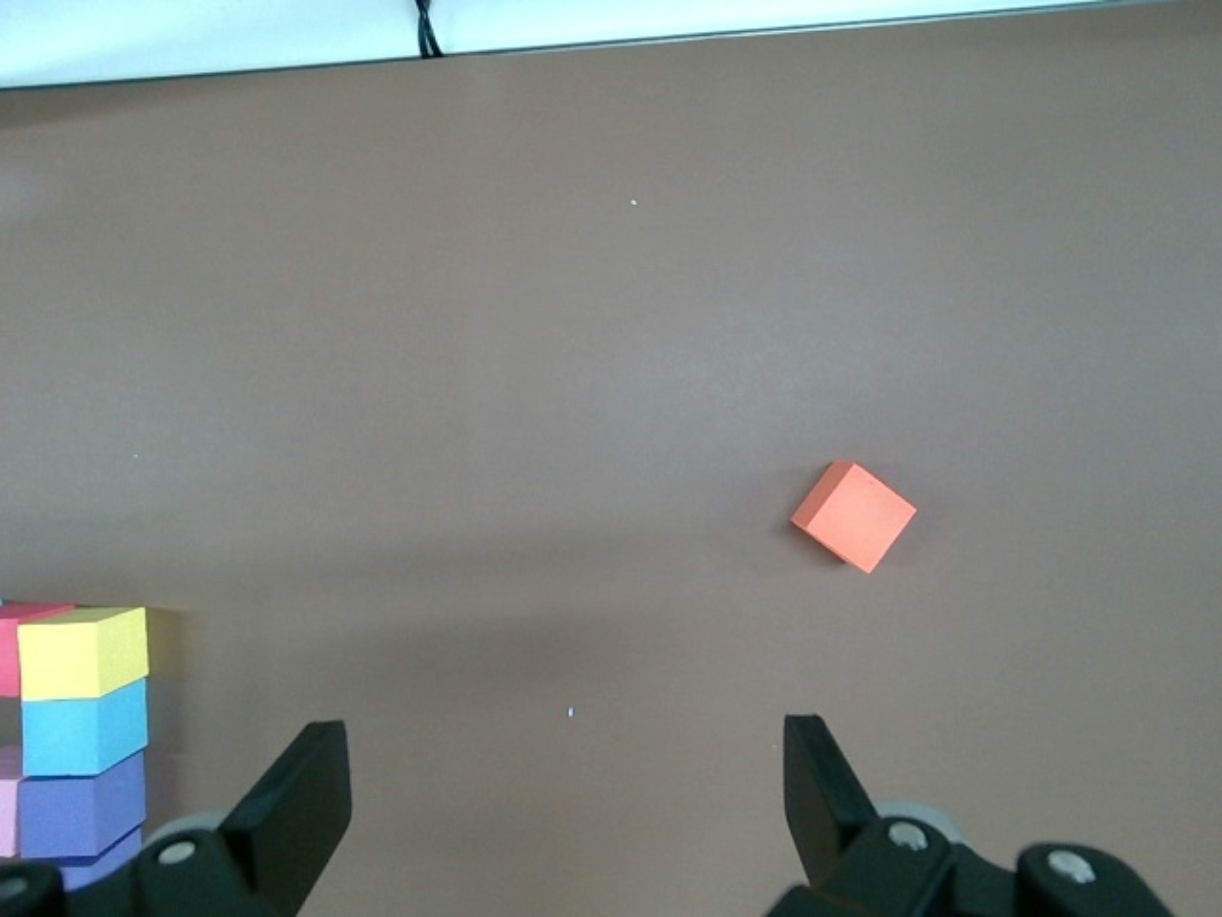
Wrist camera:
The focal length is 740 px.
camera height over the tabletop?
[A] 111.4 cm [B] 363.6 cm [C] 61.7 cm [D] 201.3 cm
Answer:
C
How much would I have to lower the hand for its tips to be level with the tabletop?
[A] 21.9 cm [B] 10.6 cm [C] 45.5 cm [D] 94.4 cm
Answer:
C
